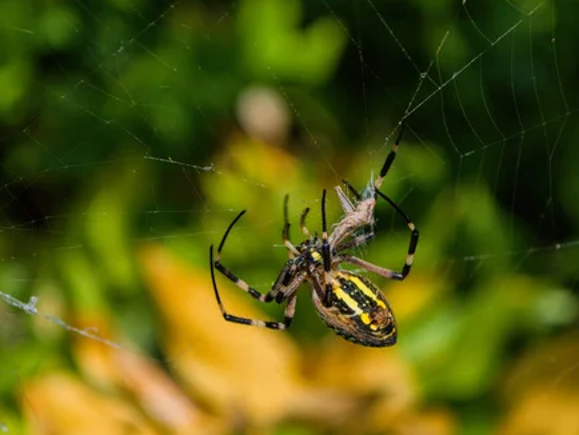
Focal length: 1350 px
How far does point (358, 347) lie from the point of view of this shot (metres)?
0.194 m

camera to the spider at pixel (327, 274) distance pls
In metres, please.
0.200 m

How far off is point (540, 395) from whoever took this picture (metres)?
0.185 m

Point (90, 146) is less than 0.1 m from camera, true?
nope

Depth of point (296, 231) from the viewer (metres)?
0.206 m

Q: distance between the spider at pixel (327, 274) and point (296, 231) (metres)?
0.010 m

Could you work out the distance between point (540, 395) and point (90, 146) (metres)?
0.084 m

